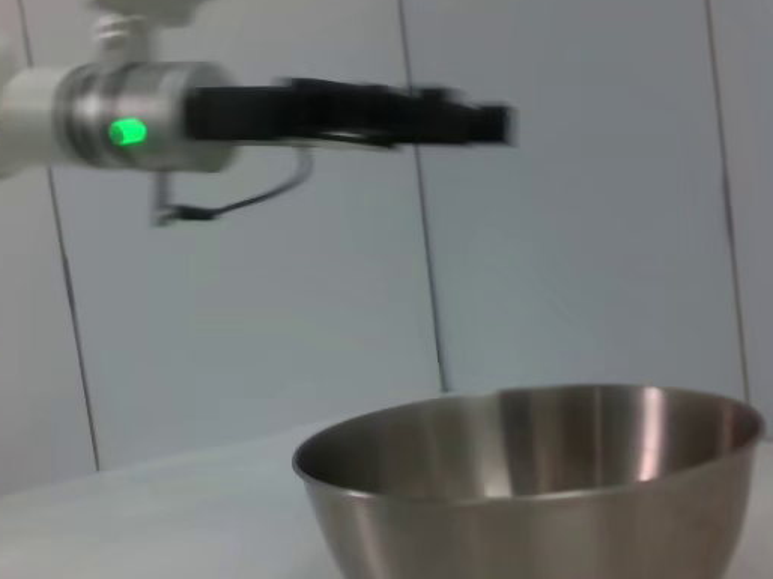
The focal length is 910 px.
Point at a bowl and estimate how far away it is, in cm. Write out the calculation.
Position in the image: (533, 524)
Endpoints: (327, 541), (744, 514)
Size in the image = √((744 - 327)² + (541 - 514)²) = 418 px
True size ≈ 17.7 cm
Depth = focal length × true size / size in the image = 910 × 17.7 / 418 = 38.5 cm
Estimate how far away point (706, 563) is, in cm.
37.3
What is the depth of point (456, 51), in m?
0.90
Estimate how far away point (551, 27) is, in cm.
78.8
